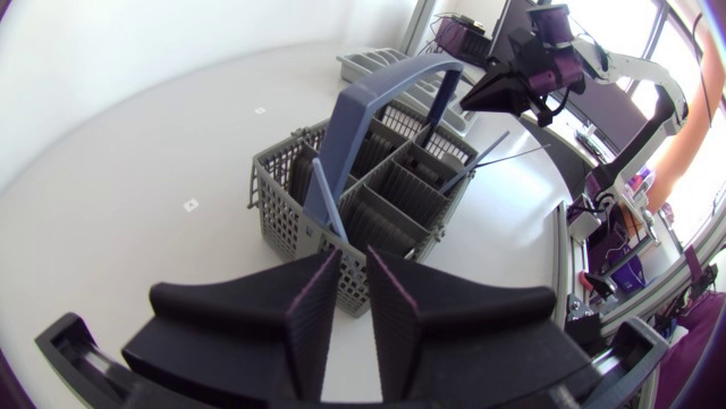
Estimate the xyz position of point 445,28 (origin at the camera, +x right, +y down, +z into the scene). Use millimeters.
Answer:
(544, -915, 1236)

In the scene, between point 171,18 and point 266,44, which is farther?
point 266,44

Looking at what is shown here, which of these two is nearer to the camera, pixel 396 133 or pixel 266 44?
pixel 396 133

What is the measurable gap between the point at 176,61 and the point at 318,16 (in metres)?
0.509

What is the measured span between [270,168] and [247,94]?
0.335 meters

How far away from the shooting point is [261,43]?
0.644 meters

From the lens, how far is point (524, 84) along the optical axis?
0.843 ft

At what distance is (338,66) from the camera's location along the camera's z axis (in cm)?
68.0

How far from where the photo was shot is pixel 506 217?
1.353ft

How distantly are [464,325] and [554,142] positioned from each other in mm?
2526

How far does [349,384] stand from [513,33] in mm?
441

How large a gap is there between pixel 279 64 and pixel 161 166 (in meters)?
0.434

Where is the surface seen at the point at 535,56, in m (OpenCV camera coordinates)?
(0.230, -0.162, 0.231)

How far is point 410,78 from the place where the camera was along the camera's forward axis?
0.459ft

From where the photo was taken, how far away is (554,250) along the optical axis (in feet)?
1.260

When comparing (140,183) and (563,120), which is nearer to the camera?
(140,183)

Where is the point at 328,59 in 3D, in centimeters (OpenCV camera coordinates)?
(-7.1, -37.6, 70.4)

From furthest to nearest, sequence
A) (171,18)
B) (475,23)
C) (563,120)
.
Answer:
(563,120), (475,23), (171,18)

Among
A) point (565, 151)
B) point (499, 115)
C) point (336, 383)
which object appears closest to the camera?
point (336, 383)

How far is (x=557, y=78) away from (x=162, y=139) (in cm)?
60.1

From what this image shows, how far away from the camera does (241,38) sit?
57.1cm

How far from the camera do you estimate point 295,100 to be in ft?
1.622

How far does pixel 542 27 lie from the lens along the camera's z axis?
0.225m
